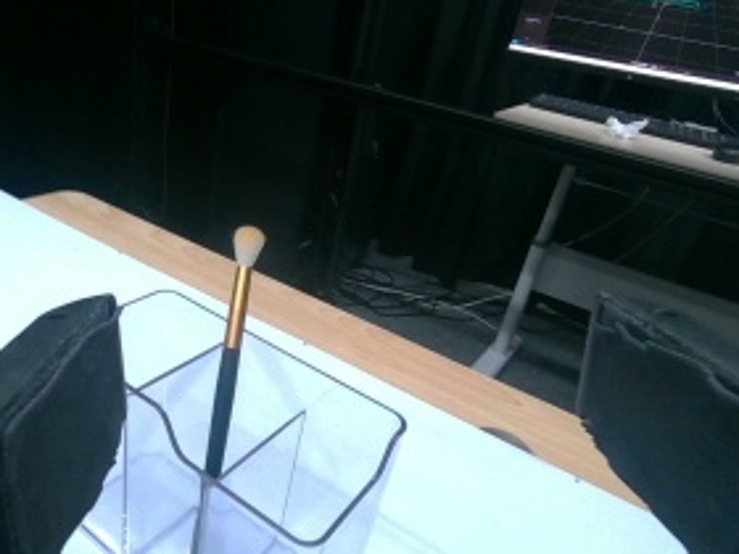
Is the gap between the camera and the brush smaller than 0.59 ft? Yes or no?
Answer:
no
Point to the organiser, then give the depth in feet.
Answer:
(270, 478), 0.7 ft
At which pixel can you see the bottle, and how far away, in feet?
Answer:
This image doesn't seem to have a bottle in it.
